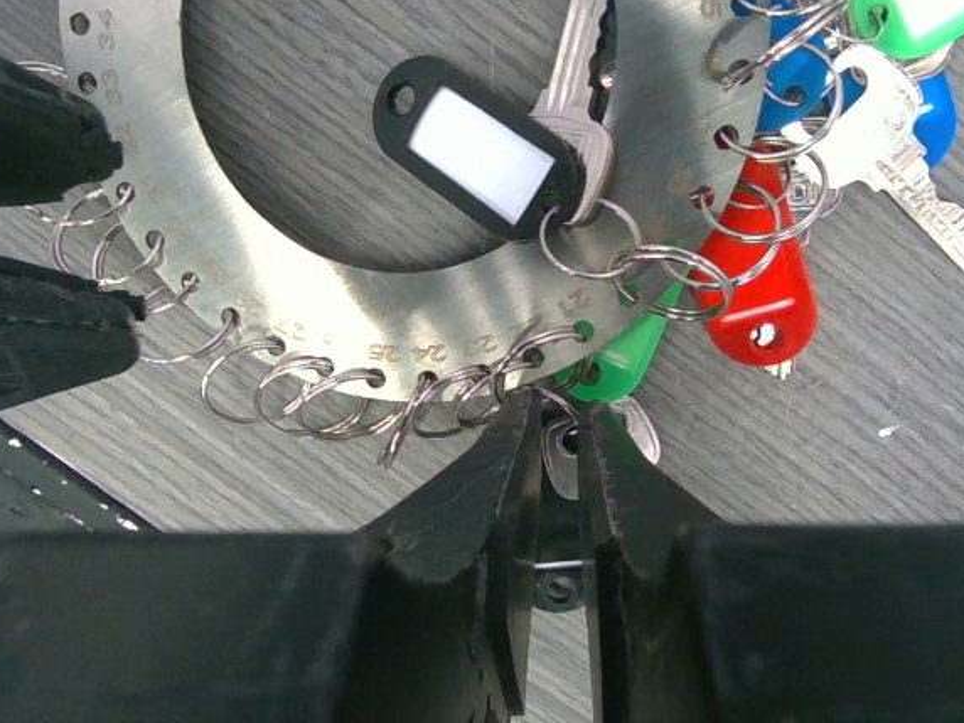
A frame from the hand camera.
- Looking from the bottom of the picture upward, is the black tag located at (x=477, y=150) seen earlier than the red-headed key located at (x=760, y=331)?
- no
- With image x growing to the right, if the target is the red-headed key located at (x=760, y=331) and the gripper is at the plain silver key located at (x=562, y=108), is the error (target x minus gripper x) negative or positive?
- positive
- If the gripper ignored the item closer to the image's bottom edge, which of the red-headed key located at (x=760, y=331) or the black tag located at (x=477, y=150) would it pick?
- the black tag
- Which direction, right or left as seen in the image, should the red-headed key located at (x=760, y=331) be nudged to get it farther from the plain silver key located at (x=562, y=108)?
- right
